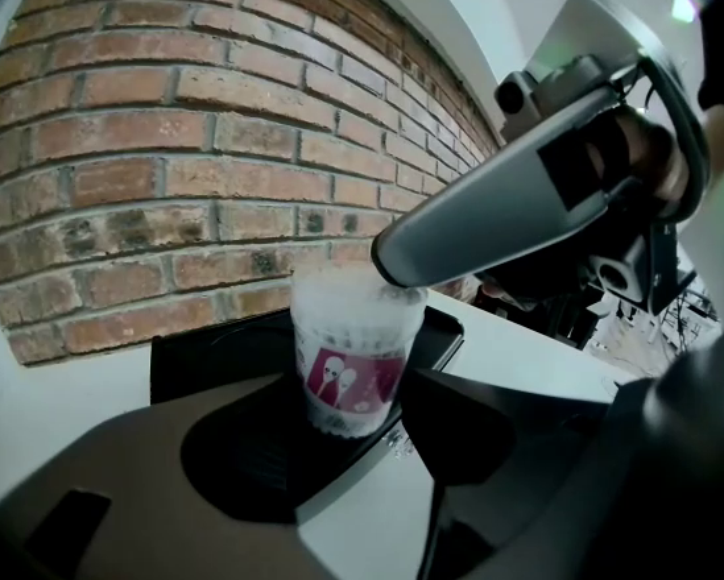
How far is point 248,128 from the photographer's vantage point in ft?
0.602

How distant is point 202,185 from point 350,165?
9.38 inches

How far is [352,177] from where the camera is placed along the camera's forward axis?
325 millimetres

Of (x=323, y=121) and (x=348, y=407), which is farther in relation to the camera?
(x=323, y=121)

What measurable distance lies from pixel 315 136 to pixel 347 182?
0.313 feet

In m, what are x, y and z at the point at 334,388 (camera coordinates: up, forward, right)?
(-0.038, 0.072, -0.010)

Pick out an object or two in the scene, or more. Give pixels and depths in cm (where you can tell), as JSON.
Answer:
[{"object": "clear tub", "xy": [347, 363]}, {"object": "black mat", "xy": [214, 349], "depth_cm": 12.1}]

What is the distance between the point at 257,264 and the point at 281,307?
8.7 cm

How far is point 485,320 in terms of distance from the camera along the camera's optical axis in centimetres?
37.5

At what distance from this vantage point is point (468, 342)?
1.009 ft

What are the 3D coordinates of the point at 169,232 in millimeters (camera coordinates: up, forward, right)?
(64, 166, -222)

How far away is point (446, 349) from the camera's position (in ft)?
0.558

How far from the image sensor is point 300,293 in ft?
0.227

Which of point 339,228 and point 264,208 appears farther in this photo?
point 339,228

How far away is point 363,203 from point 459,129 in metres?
0.549

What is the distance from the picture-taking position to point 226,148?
176 mm

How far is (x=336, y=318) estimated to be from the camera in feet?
0.204

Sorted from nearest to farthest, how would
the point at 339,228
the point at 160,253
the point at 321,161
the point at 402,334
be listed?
the point at 402,334 → the point at 160,253 → the point at 321,161 → the point at 339,228
